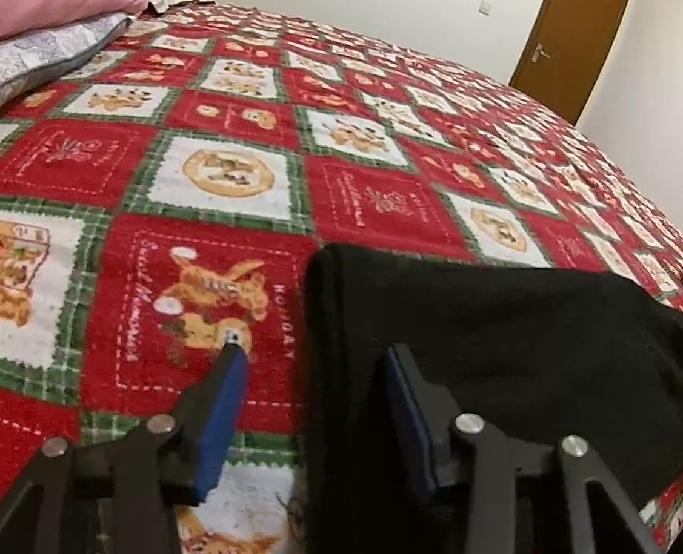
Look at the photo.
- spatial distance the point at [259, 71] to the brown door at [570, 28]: 303.0 cm
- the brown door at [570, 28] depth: 200.0 cm
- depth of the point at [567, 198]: 43.5 cm
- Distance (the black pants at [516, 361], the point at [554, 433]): 3.7 cm
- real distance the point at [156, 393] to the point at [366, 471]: 6.9 cm
